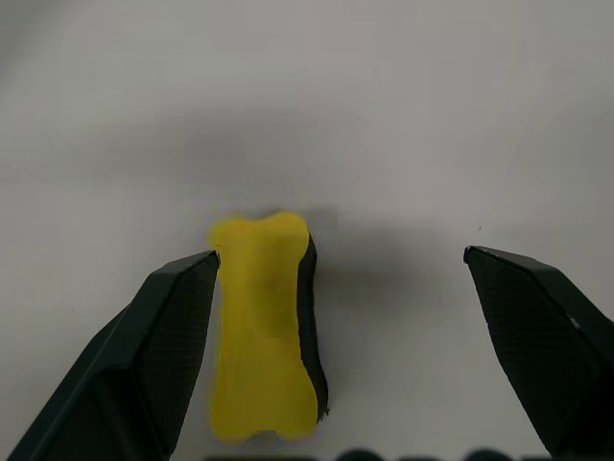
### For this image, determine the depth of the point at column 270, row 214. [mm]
155

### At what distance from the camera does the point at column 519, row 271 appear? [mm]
78

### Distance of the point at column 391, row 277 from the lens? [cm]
14.1

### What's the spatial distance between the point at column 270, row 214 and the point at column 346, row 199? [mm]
32

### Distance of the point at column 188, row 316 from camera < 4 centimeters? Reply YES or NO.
NO

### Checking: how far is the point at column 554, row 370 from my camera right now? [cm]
6.8

